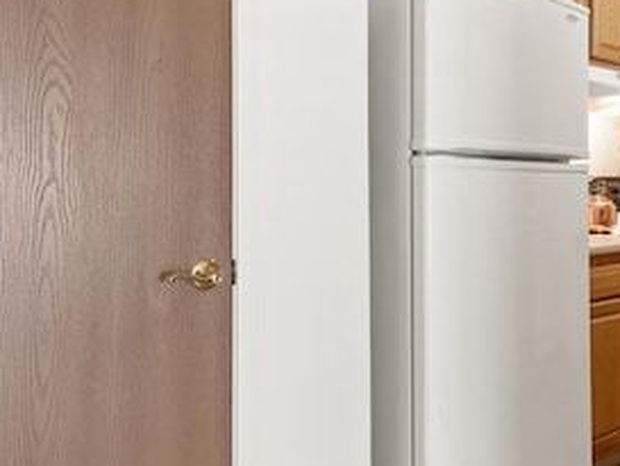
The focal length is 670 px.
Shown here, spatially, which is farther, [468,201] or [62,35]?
[468,201]

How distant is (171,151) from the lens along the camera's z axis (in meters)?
1.48

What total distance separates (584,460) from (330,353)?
103 centimetres

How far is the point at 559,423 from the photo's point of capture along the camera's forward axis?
2.02m

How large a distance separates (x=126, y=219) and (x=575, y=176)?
137cm

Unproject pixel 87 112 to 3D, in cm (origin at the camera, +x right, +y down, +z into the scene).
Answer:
(-43, -24, 139)

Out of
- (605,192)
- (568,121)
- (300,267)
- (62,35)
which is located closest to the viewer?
(62,35)

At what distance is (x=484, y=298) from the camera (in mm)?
1832

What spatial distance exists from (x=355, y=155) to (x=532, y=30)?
0.69 meters

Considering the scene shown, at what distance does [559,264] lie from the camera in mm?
2000

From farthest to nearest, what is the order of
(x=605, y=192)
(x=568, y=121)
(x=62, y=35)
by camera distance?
(x=605, y=192) → (x=568, y=121) → (x=62, y=35)

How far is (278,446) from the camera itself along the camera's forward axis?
5.41ft

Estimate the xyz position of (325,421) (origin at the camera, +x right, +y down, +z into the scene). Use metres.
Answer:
(0.05, 0.47, 1.72)

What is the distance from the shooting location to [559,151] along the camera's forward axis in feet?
6.49

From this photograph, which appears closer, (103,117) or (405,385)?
(103,117)

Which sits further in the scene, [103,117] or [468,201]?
[468,201]

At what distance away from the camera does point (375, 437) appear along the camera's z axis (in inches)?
76.0

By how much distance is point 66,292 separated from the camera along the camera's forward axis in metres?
1.39

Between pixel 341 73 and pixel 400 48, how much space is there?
0.21 meters

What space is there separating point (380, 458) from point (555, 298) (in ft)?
2.32

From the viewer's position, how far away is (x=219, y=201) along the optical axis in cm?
154

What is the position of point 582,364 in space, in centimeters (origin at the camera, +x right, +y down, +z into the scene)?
(90, 43, 210)

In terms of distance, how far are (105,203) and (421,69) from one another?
85 centimetres
